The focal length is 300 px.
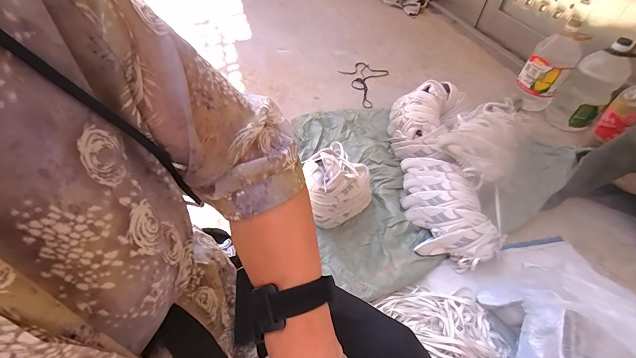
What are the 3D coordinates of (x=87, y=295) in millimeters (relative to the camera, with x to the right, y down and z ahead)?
(-125, 63, 164)

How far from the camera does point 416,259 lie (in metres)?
0.800

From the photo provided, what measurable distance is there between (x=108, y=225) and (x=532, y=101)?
152.3cm

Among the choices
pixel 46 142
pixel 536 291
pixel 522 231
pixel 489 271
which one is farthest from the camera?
pixel 522 231

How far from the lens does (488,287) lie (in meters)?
0.763

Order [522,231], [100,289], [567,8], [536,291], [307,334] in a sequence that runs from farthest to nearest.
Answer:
[567,8] → [522,231] → [536,291] → [307,334] → [100,289]

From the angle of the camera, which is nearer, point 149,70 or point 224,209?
point 149,70

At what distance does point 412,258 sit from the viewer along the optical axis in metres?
0.810

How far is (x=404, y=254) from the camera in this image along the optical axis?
820 millimetres

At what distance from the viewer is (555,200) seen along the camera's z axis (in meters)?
1.016

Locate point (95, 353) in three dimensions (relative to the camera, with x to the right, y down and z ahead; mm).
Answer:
(-111, 87, 152)

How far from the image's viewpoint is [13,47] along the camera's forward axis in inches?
5.19

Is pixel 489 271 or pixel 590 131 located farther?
pixel 590 131

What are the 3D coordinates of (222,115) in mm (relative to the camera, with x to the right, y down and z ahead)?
(-71, -47, 226)

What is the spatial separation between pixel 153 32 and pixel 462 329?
28.61 inches

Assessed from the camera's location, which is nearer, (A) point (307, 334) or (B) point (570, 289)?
(A) point (307, 334)

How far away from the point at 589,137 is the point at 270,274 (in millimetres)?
1351

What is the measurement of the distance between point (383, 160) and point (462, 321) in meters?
0.527

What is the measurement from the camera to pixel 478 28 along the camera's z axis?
169.1 cm

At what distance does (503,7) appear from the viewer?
1.792m

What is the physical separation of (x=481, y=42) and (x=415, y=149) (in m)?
1.107

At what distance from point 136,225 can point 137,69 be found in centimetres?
9.4

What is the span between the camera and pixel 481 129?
2.884ft
